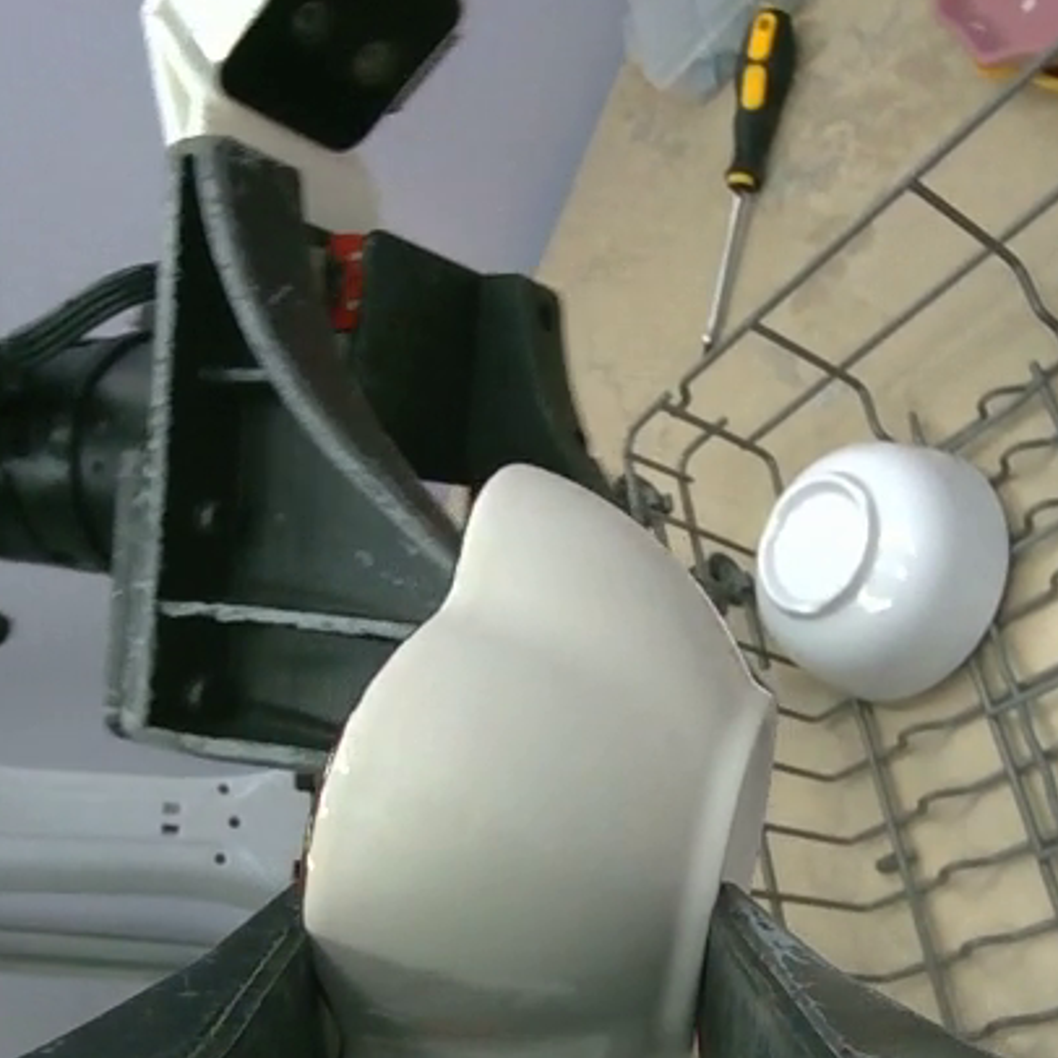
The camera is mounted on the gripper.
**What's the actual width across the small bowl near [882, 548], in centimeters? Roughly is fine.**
10 centimeters

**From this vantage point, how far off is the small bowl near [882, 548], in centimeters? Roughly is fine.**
44 centimeters

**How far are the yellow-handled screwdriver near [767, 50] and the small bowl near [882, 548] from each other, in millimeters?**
338 millimeters

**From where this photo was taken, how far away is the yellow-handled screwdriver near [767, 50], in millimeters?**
618 millimeters

